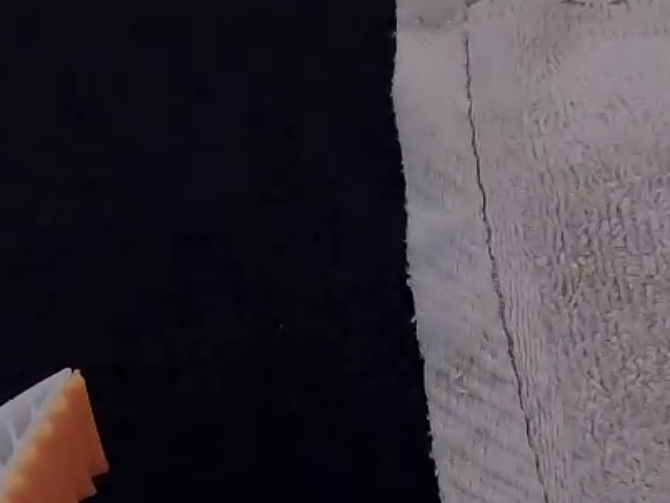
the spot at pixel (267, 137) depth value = 0.156 m
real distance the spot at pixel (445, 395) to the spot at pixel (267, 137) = 0.054 m
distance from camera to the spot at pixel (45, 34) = 0.174 m
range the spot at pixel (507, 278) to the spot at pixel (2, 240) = 0.087 m
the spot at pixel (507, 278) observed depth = 0.141 m
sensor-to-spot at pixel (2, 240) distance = 0.152 m
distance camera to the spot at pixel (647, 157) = 0.147 m
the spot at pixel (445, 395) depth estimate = 0.133 m
